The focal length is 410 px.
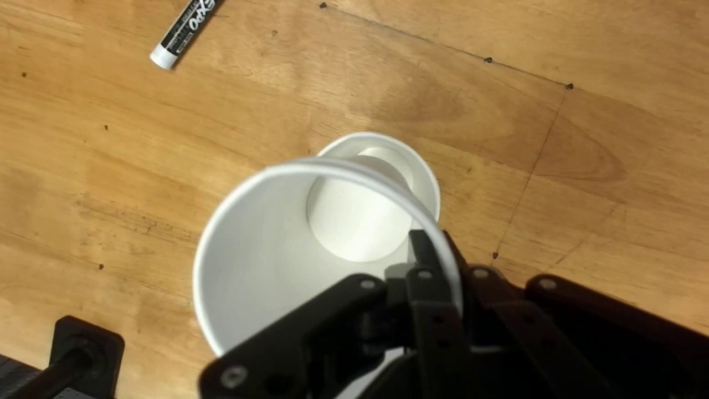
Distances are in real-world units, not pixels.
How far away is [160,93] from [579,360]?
15.49 inches

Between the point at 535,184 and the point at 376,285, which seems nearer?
the point at 376,285

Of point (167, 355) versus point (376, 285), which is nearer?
point (376, 285)

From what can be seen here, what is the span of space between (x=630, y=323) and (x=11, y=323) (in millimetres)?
581

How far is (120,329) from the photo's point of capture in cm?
43.5

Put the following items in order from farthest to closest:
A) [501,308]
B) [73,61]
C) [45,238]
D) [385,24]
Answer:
[45,238] > [73,61] > [385,24] > [501,308]

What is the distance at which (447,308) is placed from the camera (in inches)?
4.04

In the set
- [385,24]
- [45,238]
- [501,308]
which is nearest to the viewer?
[501,308]

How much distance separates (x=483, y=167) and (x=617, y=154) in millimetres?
108

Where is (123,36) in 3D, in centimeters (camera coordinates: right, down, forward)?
(-21.2, -15.0, 36.9)

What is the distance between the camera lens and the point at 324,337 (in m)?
0.102

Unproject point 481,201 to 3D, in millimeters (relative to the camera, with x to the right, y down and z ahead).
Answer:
(111, 0, 359)

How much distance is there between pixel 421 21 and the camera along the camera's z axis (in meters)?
0.335

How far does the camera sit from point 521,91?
0.336 metres

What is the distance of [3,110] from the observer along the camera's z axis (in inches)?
15.73

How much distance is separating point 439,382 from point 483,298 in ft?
0.154

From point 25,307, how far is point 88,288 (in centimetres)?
8.4

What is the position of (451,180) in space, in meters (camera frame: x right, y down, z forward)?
(0.084, -0.019, 0.359)

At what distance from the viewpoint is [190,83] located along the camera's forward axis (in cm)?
37.0

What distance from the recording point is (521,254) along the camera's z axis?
364 mm

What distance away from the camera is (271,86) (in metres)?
0.362

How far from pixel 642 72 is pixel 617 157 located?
6.8cm

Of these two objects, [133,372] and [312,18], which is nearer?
[312,18]
